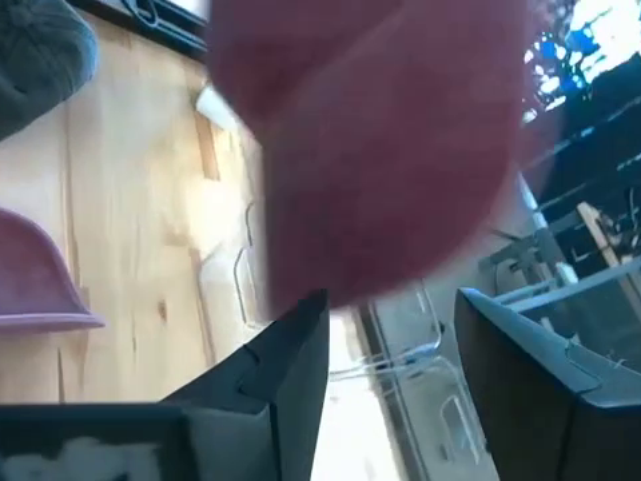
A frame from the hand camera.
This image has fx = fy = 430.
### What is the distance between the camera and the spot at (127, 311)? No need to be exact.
About 39 cm.

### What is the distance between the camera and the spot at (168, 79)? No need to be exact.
About 57 cm.

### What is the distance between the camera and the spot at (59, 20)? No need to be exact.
About 39 cm.

